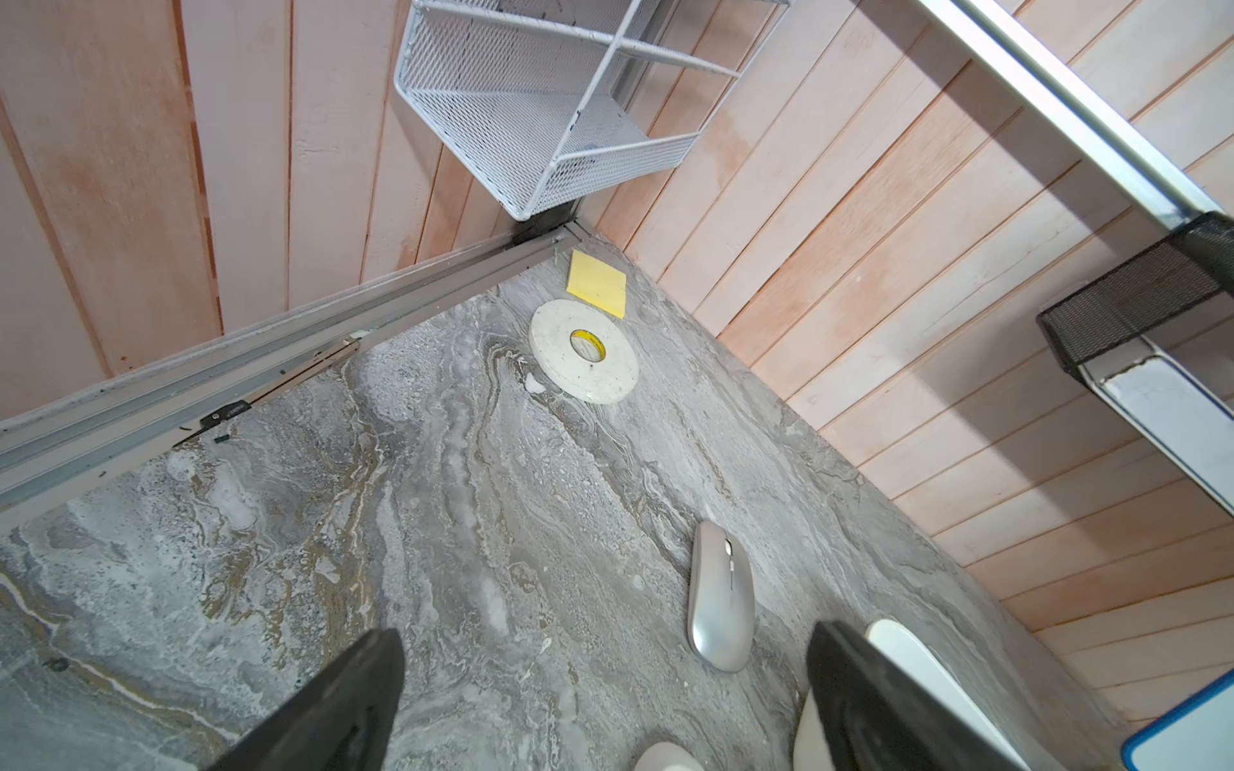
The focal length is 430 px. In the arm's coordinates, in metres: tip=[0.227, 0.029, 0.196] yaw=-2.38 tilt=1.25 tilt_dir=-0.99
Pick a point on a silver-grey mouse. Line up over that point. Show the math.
Silver-grey mouse: at (722, 582)
Spot straight below the gripper: (425, 734)
Offset right in the picture ≈ 0.192 m
Offset up in the picture ≈ 0.095 m
Picture right, in the arm's axes = (cos(yaw), sin(yaw)) = (cos(-2.38), sin(-2.38)) = (-0.724, -0.690)
Picture up, in the arm's axes = (-sin(yaw), cos(yaw)) = (0.690, -0.724)
Move = offset right × picture right + offset up × picture up = 0.192 × (-0.724, -0.690) + 0.095 × (0.690, -0.724) = (-0.073, -0.201) m
New position = tip + move = (0.227, 0.029) + (-0.073, -0.201) = (0.154, -0.172) m
Distance to move = √((-0.073)² + (-0.201)²) = 0.214 m
Lined up before the move (within 0.02 m)? 0.214 ≥ 0.02, so no
